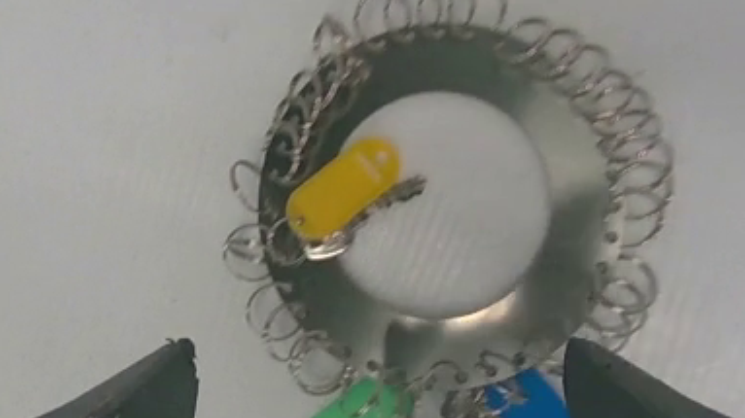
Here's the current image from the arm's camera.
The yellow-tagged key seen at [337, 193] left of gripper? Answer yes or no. Yes.
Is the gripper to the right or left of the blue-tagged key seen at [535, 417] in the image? Left.
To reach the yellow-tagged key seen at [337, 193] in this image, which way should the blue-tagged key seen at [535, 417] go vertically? Up.
